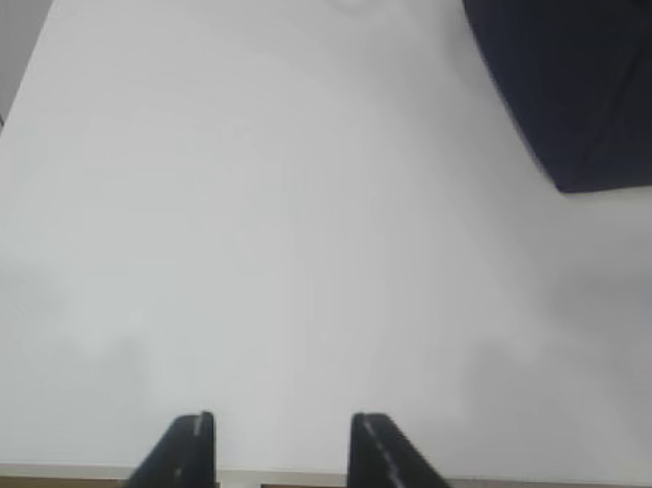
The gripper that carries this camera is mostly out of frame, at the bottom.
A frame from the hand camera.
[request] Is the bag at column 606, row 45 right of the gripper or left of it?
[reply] right
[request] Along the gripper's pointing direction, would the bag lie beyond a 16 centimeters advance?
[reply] yes
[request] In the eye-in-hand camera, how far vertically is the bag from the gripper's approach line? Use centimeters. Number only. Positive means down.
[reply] -5.1
